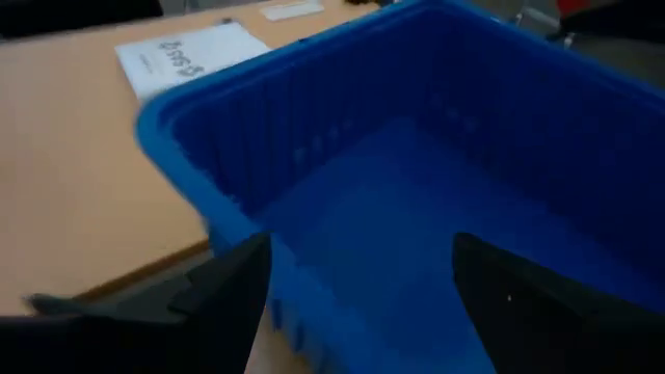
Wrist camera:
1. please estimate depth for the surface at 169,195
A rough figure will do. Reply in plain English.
The camera sees the surface at 169,195 at a depth of 493 mm.
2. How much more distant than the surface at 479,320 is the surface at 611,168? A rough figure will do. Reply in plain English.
Seen from the camera, the surface at 611,168 lies further off than the surface at 479,320 by about 306 mm.
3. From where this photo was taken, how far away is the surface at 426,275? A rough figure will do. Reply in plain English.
The distance between the camera and the surface at 426,275 comes out to 416 mm.
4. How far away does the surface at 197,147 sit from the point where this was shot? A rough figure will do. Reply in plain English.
In camera coordinates, the surface at 197,147 has a depth of 307 mm.
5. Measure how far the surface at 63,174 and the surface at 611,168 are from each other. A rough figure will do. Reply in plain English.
Straight-line distance, the surface at 63,174 to the surface at 611,168: 750 mm.
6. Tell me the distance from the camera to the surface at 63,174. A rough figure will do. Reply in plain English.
The depth of the surface at 63,174 is 505 mm.
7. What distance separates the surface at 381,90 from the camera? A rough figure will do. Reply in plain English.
From the lens, the surface at 381,90 is about 499 mm away.
